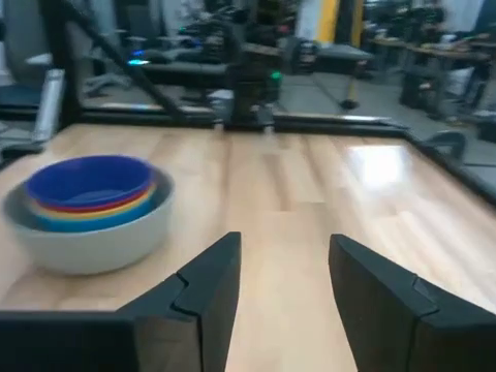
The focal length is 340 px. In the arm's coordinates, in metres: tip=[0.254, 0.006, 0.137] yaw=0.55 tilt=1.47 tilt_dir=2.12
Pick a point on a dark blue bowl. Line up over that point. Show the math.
Dark blue bowl: at (89, 180)
Going straight down, the gripper lands: below the image
Error right in the image: about -0.194 m
Error up in the image: about 0.244 m
Image right, in the arm's axes = (cos(yaw), sin(yaw)) = (cos(0.55), sin(0.55)) = (0.853, 0.523)
Image up, in the arm's axes = (-sin(yaw), cos(yaw)) = (-0.523, 0.853)
Move = error right * image right + error up * image up = -0.194 * (0.853, 0.523) + 0.244 * (-0.523, 0.853) = (-0.293, 0.107) m
Goal = tip + move = (0.254, 0.006) + (-0.293, 0.107) = (-0.039, 0.113) m
Distance to move = sqrt((-0.293)^2 + 0.107^2) = 0.312 m
Lined up before moving (within 0.02 m)? 0.312 >= 0.02, so no
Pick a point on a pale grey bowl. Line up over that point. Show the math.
Pale grey bowl: at (89, 246)
Going straight down, the gripper lands: below the image
Error right in the image: about -0.149 m
Error up in the image: about 0.143 m
Image right, in the arm's axes = (cos(yaw), sin(yaw)) = (cos(0.55), sin(0.55)) = (0.853, 0.523)
Image up, in the arm's axes = (-sin(yaw), cos(yaw)) = (-0.523, 0.853)
Move = error right * image right + error up * image up = -0.149 * (0.853, 0.523) + 0.143 * (-0.523, 0.853) = (-0.202, 0.044) m
Goal = tip + move = (0.254, 0.006) + (-0.202, 0.044) = (0.052, 0.050) m
Distance to move = sqrt((-0.202)^2 + 0.044^2) = 0.207 m
Lined up before moving (within 0.02 m)? 0.207 >= 0.02, so no
